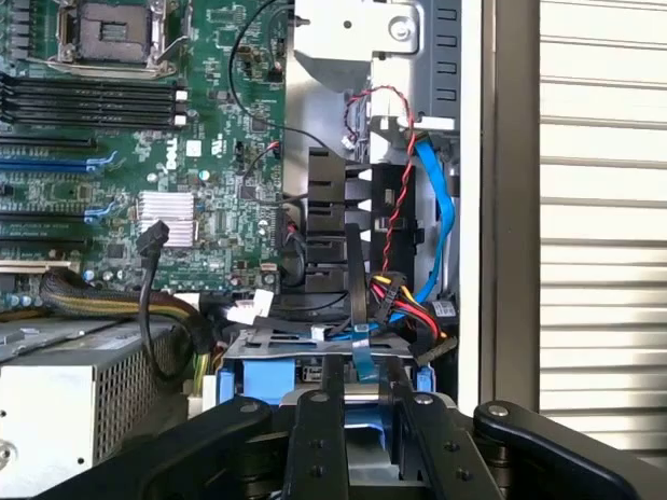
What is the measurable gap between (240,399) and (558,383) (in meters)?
0.400

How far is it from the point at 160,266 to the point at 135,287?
26 mm

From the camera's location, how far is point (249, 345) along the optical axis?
0.852 feet

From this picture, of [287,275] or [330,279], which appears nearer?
[330,279]

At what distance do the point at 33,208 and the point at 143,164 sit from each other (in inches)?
3.76

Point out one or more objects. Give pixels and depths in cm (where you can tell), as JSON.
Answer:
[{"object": "disk", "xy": [256, 380], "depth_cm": 22.2}, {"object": "small finned silver heat sink", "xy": [164, 218]}]

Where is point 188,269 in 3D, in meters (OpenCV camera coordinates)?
(-0.123, 0.017, 0.356)

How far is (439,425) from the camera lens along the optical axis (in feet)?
0.313

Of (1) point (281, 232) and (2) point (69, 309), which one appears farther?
(1) point (281, 232)

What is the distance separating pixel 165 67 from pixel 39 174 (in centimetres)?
13.7

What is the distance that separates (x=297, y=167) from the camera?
1.230ft

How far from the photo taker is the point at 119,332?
0.301 m

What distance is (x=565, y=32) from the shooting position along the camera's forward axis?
1.387 ft

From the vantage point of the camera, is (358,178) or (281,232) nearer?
(358,178)

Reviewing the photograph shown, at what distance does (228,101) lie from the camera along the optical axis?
365 mm

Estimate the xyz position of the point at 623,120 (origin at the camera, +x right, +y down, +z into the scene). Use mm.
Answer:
(295, -132, 430)

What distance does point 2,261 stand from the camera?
32.8 cm

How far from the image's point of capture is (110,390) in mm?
223
